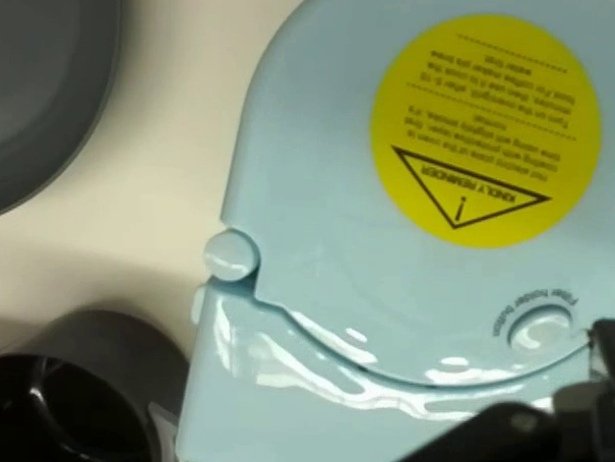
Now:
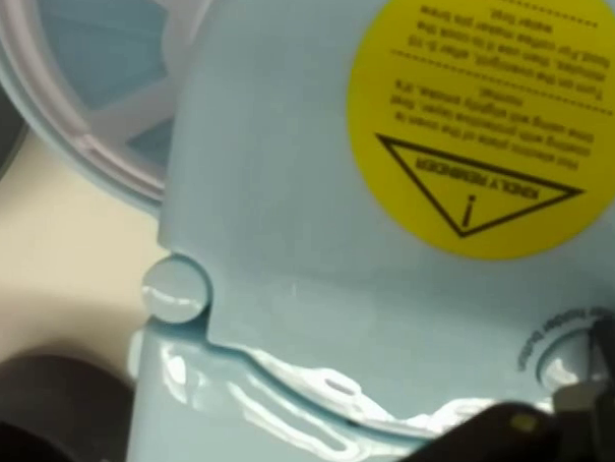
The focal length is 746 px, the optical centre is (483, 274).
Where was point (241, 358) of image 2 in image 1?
[280, 312]
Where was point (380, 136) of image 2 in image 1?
[395, 148]
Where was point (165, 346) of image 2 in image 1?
[220, 299]
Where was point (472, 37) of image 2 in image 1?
[469, 75]
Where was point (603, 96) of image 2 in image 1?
[568, 125]
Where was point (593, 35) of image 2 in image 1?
[562, 78]
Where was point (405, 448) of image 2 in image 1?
[406, 394]
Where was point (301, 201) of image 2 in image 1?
[332, 195]
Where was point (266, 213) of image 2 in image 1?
[305, 202]
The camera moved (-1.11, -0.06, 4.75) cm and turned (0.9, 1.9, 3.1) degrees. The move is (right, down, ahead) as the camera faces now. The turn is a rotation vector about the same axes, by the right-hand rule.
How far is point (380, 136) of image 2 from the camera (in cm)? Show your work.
Match in image 1: (395, 148)
Lens distortion: small
With the camera's turn undone = (395, 148) rotated by (-0.9, -1.9, -3.1) degrees = (364, 165)
Shift in y = 165 - 136 = 29 px
Pixels from centre = 165 - 274 = -109 px
Depth = (focal length * move down - pixels from centre * move ahead) / shift = (746 * (-0.06) - (-109) * 4.75) / 29 = (-44.76 - (-517.75)) / 29 = 472.99 / 29 = 16.3 cm
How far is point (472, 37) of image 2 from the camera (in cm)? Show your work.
Match in image 1: (469, 75)
Lens distortion: small
With the camera's turn undone = (469, 75) rotated by (-0.9, -1.9, -3.1) degrees = (434, 89)
Shift in y = 89 - 37 = 52 px
Pixels from centre = 89 - 274 = -185 px
Depth = (focal length * move down - pixels from centre * move ahead) / shift = (746 * (-0.06) - (-185) * 4.75) / 52 = (-44.76 - (-878.75)) / 52 = 833.99 / 52 = 16.0 cm
